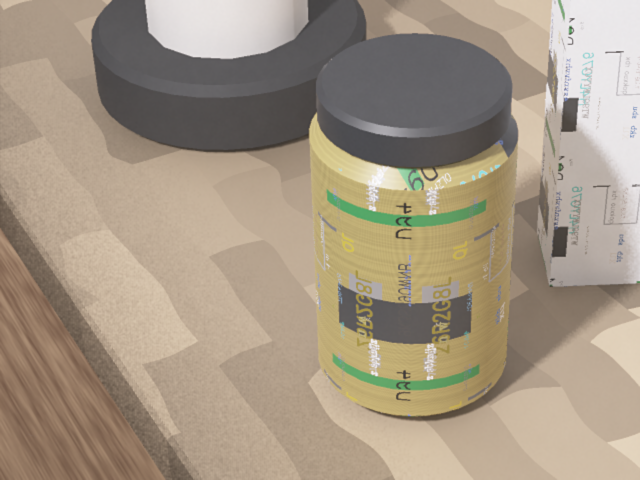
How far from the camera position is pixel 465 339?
1.727ft

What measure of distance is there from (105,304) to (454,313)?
15.7 centimetres

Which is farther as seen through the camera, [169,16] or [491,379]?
[169,16]

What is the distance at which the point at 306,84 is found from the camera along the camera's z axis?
26.73 inches

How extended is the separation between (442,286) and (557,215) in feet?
0.311

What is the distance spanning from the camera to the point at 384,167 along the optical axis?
487mm

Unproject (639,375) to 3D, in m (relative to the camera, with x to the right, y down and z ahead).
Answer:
(0.117, 0.050, 0.564)

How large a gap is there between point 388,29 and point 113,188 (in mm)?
183

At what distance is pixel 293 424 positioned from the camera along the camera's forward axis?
1.801 feet

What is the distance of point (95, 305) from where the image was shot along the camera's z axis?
0.606 metres

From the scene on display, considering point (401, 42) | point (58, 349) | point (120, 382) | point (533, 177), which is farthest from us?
point (58, 349)

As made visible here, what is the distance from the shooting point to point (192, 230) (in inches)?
25.37

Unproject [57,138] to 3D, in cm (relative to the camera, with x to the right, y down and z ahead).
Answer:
(-12.0, -4.6, 70.4)

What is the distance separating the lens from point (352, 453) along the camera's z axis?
536 mm

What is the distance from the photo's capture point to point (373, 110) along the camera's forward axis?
48.5cm

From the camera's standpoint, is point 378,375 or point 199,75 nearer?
point 378,375

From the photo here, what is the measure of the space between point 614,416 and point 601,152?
3.83 inches
